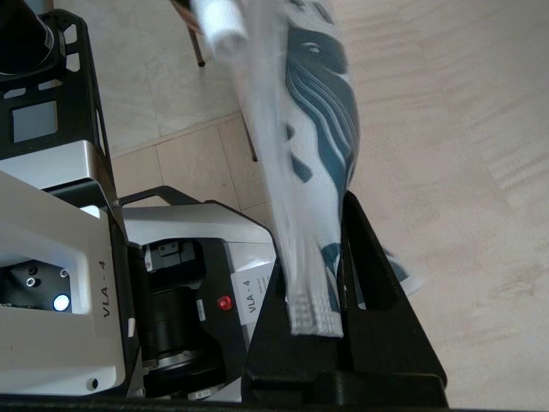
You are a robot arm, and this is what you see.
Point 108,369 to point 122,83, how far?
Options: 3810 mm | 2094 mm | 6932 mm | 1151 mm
1151 mm
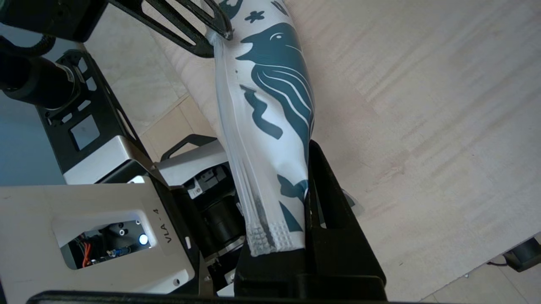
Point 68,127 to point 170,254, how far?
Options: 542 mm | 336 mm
336 mm
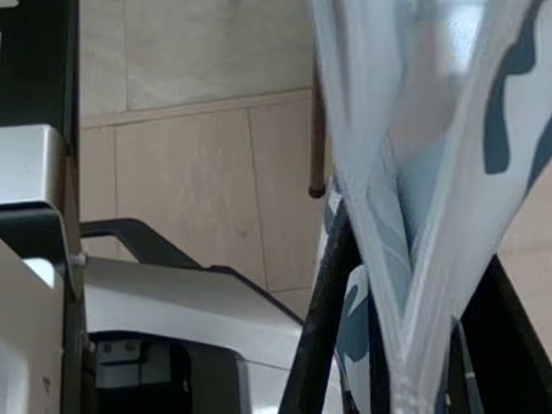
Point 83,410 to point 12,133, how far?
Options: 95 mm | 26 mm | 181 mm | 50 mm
181 mm
